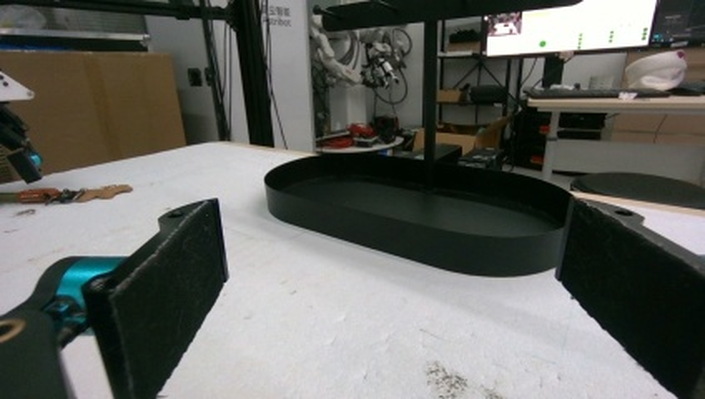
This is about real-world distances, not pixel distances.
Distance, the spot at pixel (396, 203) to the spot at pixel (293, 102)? 2.17 meters.
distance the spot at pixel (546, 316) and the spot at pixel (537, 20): 1.68 meters.
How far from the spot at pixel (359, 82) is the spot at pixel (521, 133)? 1.31 meters.
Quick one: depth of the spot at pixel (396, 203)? 0.36 meters.
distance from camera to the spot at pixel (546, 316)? 0.19 meters.
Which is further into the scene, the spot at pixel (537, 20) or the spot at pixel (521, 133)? The spot at pixel (521, 133).
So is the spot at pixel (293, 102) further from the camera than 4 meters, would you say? No.
